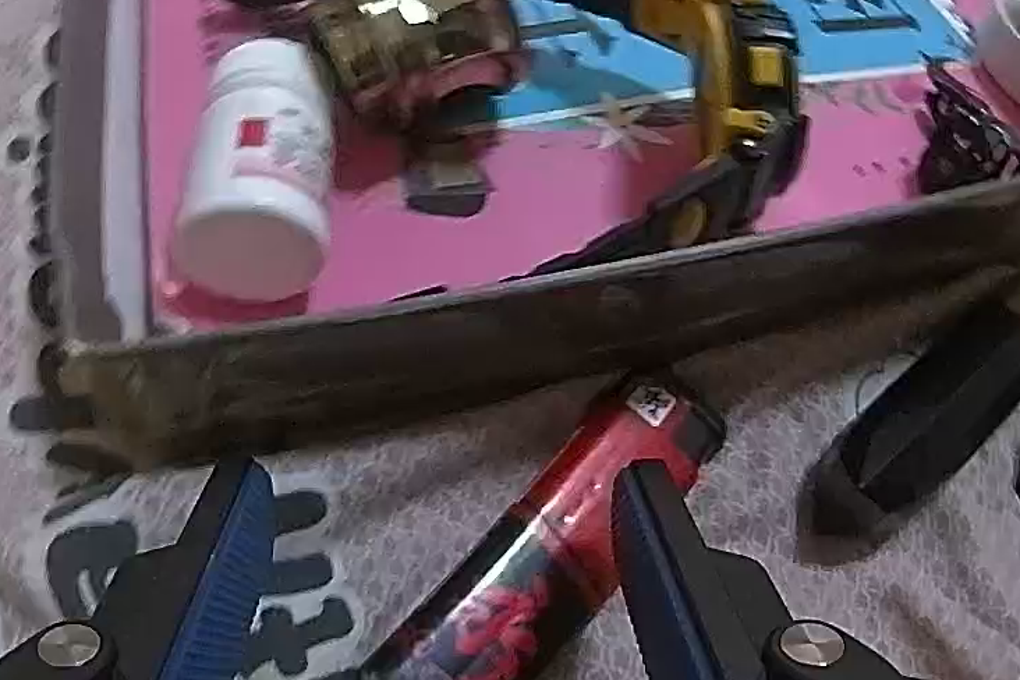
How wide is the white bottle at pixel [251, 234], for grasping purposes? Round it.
1 inch
